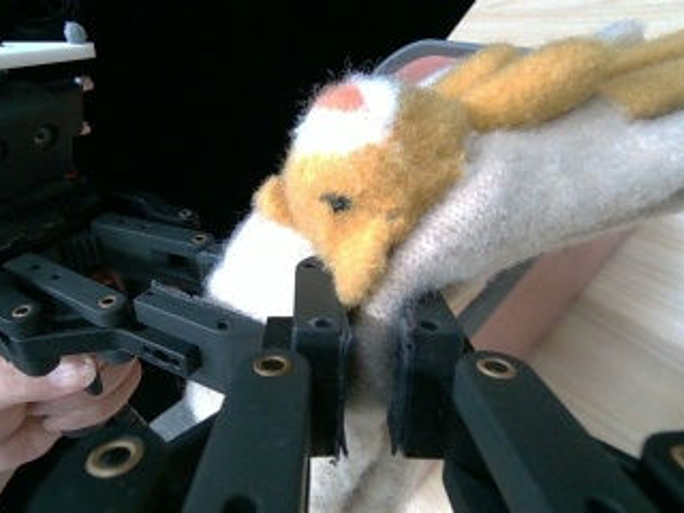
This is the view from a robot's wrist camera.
Can you tell how far pixel [610, 319] is from the camera? In mm, please. Answer in JSON.
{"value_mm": 259}
What's the spatial distance between pixel [509, 210] and pixel [591, 405]? In mm, please. Answer in JSON.
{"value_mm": 202}
What's the depth to pixel [509, 210]? In mm, please. Answer in JSON.
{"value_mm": 89}
How distant is pixel [482, 293] from pixel [610, 319]? In mm, please. Answer in JSON.
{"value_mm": 99}
Checking: how far is pixel [509, 174] from my camera right now? In mm, please. Answer in JSON.
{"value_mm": 88}
How far is pixel [146, 345] from where the picture was taken? In mm, please. Answer in JSON.
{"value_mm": 123}
How far away from the viewer does pixel [482, 293] sit? In mm, please. Answer in JSON.
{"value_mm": 207}
Can you tell how far pixel [50, 405] is from the camera? In mm, please. Answer in JSON.
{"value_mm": 175}
